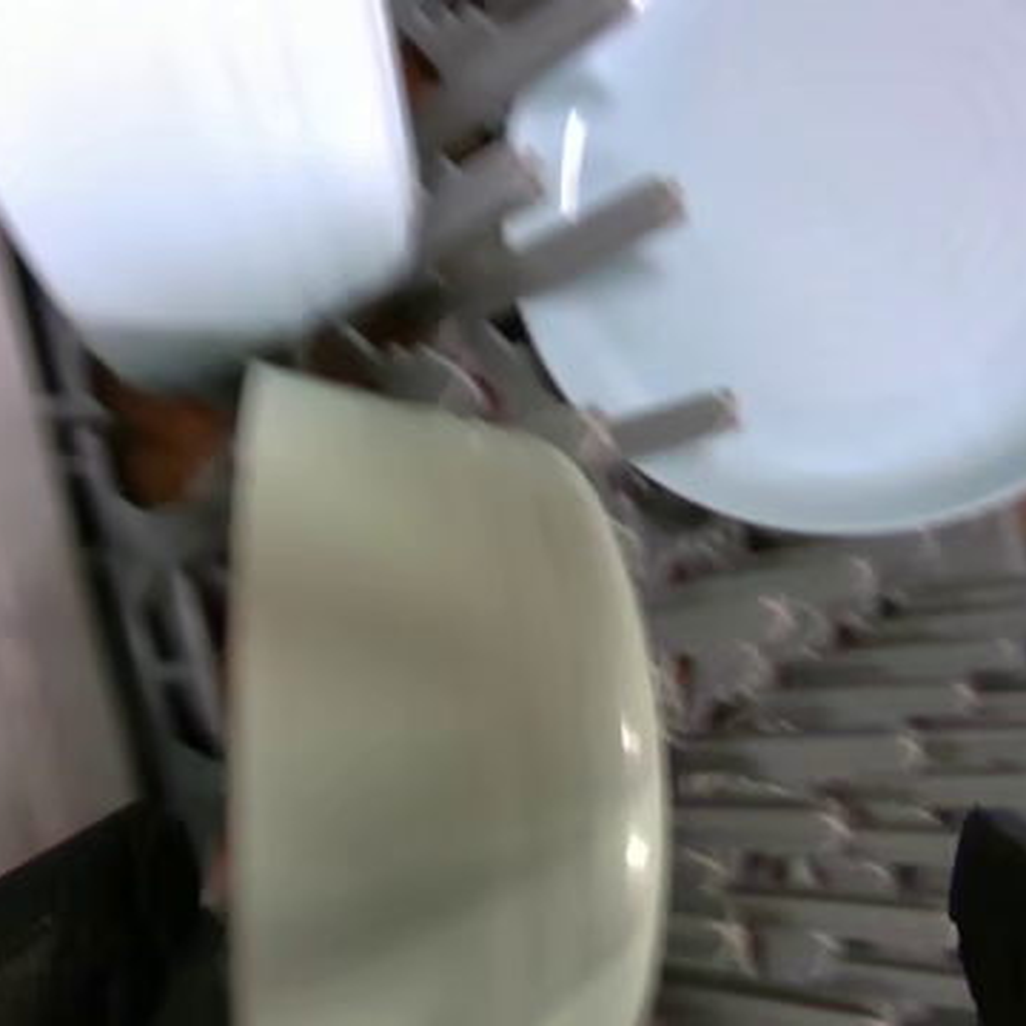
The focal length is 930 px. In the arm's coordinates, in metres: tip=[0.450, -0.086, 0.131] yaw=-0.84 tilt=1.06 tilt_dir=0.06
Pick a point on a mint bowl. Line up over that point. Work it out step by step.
Mint bowl: pixel (431, 713)
Going straight down, the gripper lands at: (495, 847)
Error right in the picture ≈ -0.008 m
Error up in the picture ≈ 0.014 m
Picture right, in the arm's axes = (cos(yaw), sin(yaw)) = (cos(-0.84), sin(-0.84)) = (0.667, -0.745)
Picture up, in the arm's axes = (-sin(yaw), cos(yaw)) = (0.745, 0.667)
Move = error right × picture right + error up × picture up = -0.008 × (0.667, -0.745) + 0.014 × (0.745, 0.667) = (0.005, 0.015) m
Target = tip + move = (0.450, -0.086) + (0.005, 0.015) = (0.455, -0.071) m
Length of the move = √(0.005² + 0.015²) = 0.016 m
Lined up to begin with (within 0.02 m)? 0.016 < 0.02, so yes
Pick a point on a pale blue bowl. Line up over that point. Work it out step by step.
Pale blue bowl: pixel (919, 243)
Going straight down, the gripper lands at: (495, 847)
Error right in the picture ≈ 0.145 m
Error up in the picture ≈ 0.150 m
Picture right, in the arm's axes = (cos(yaw), sin(yaw)) = (cos(-0.84), sin(-0.84)) = (0.667, -0.745)
Picture up, in the arm's axes = (-sin(yaw), cos(yaw)) = (0.745, 0.667)
Move = error right × picture right + error up × picture up = 0.145 × (0.667, -0.745) + 0.150 × (0.745, 0.667) = (0.208, -0.008) m
Target = tip + move = (0.450, -0.086) + (0.208, -0.008) = (0.658, -0.094) m
Length of the move = √(0.208² + (-0.008)²) = 0.208 m
Lined up to begin with (within 0.02 m)? 0.208 ≥ 0.02, so no
